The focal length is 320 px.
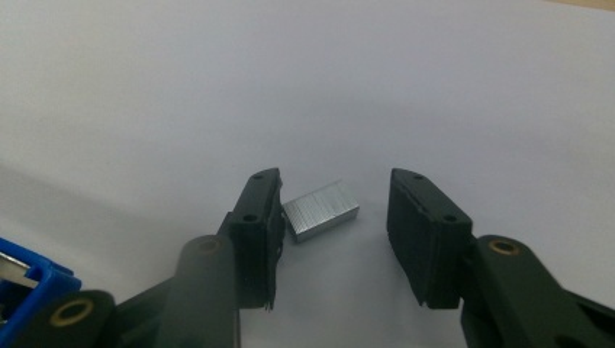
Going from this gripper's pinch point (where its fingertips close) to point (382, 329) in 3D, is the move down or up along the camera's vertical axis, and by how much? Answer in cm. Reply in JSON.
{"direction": "down", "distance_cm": 4.1}

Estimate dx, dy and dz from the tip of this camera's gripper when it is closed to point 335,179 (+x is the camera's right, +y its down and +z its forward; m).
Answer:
(0.002, -0.004, 0.011)

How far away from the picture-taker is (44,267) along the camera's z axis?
68 millimetres

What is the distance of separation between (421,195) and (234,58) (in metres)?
0.123

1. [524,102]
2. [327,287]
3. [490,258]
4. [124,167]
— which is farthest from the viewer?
[524,102]

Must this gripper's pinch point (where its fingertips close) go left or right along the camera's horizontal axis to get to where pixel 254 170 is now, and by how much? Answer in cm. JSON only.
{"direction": "left", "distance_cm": 3.0}

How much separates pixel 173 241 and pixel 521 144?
5.69 inches

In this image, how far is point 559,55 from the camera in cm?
16.5

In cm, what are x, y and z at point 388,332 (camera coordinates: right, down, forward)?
(2.4, 4.8, 9.5)

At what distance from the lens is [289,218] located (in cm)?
10.8

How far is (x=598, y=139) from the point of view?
0.135 metres

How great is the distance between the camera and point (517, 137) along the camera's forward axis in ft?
0.445

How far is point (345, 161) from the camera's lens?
5.02 inches

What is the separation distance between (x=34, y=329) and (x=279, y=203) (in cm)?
5.4

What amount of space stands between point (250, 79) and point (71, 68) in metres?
0.089

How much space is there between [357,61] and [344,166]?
0.065 meters

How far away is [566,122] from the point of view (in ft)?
0.460

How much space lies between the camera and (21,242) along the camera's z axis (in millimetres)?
108

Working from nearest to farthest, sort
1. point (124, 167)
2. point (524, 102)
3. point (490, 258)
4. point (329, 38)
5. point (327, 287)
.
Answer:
point (490, 258)
point (327, 287)
point (124, 167)
point (524, 102)
point (329, 38)

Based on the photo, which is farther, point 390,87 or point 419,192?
point 390,87

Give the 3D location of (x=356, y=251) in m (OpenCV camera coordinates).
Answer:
(0.017, 0.027, 0.108)

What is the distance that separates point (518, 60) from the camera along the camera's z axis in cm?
16.2

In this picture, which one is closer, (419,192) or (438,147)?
(419,192)

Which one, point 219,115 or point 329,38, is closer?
point 219,115

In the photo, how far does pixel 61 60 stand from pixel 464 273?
19.9 cm

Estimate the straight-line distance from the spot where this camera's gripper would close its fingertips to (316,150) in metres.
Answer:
0.025

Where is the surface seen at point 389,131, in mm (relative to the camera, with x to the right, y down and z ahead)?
(36, -18, 136)
